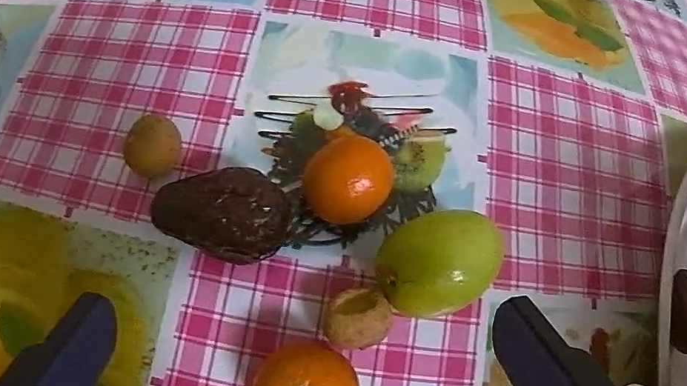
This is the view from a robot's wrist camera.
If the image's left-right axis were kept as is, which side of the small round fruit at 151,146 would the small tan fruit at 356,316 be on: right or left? Right
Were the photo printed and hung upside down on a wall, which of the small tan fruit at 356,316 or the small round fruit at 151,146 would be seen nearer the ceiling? The small tan fruit
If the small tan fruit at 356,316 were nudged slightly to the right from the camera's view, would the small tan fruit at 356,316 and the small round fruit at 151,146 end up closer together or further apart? Further apart
